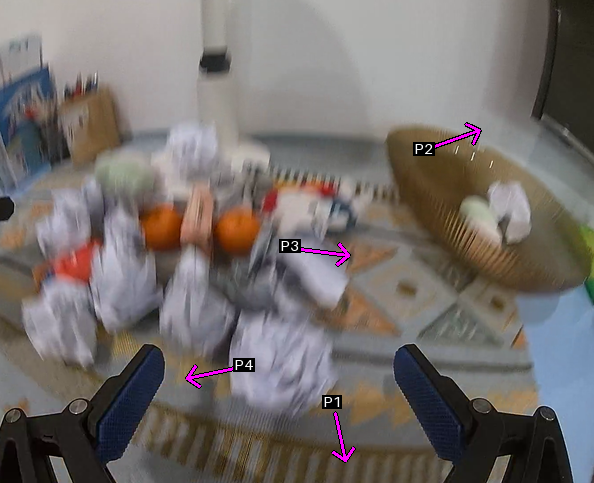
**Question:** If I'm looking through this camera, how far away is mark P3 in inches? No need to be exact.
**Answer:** 8 in

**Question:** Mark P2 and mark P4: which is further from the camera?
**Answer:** mark P2

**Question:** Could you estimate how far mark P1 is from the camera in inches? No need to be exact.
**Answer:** 4 in

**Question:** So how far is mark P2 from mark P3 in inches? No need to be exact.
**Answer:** 12 in

